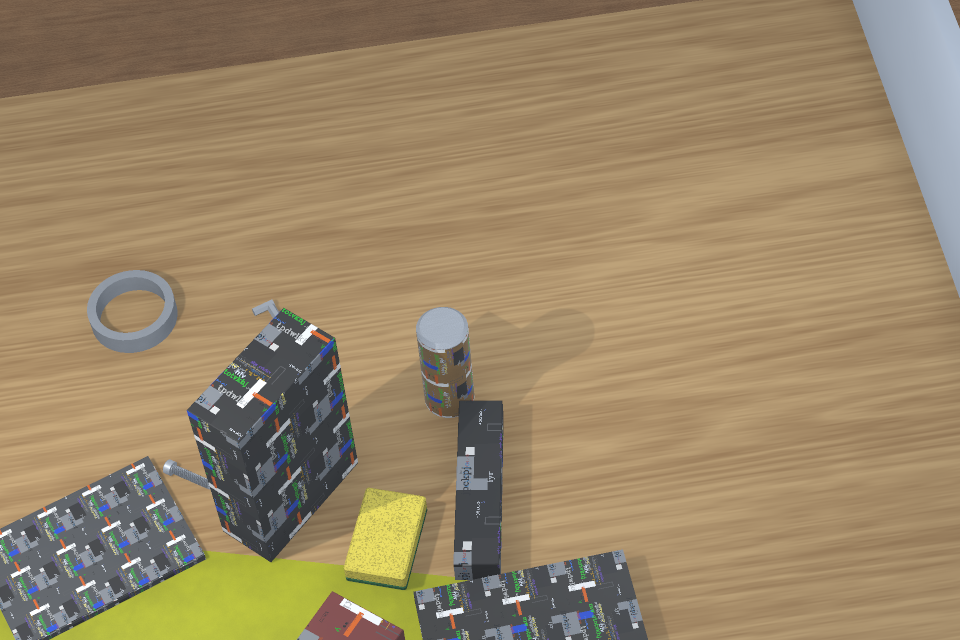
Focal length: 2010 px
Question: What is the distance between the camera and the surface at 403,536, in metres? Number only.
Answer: 2.01

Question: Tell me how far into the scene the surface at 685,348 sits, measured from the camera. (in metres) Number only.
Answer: 2.16

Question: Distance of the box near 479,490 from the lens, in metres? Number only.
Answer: 2.03

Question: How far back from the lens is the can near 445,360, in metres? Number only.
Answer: 2.03

